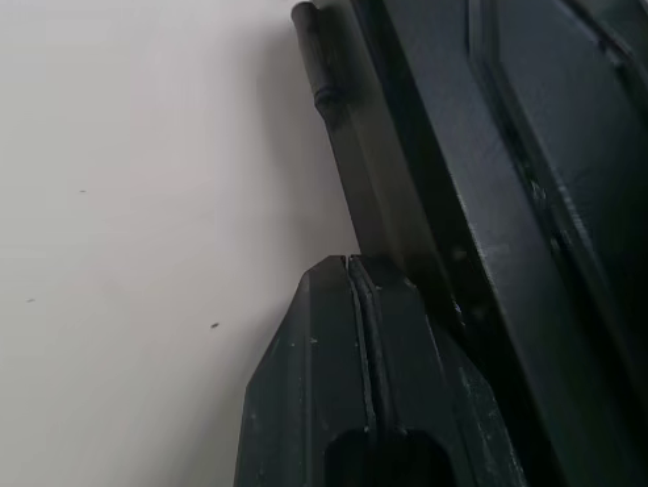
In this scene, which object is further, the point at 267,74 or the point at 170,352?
the point at 267,74

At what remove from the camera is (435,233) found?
0.080 meters

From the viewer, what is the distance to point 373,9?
9.8 centimetres

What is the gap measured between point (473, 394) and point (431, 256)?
0.95 inches

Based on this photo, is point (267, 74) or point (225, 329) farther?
point (267, 74)

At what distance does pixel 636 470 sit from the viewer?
0.069 meters

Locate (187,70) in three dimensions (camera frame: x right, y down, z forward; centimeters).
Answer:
(-3.2, -4.0, 11.8)

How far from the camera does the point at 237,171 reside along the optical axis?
0.359ft

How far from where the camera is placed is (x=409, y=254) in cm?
8.6

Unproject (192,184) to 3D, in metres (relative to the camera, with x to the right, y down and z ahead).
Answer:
(-0.027, -0.012, 0.105)

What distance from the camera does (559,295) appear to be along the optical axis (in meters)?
0.078

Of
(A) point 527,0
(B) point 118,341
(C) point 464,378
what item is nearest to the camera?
(C) point 464,378

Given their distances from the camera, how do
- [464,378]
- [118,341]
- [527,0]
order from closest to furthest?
[464,378] < [118,341] < [527,0]

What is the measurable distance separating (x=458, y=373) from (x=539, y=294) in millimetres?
21

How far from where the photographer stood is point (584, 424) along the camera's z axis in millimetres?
70

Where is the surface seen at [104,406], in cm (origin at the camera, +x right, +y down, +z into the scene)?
(-3.6, 2.7, 8.4)

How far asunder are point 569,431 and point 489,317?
0.017 meters

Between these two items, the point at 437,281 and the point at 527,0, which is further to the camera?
the point at 527,0

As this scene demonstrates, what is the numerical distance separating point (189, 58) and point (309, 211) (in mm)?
47

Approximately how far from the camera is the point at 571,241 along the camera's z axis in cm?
8.3

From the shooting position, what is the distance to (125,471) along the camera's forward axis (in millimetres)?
80

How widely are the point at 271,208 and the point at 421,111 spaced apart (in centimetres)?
3.7
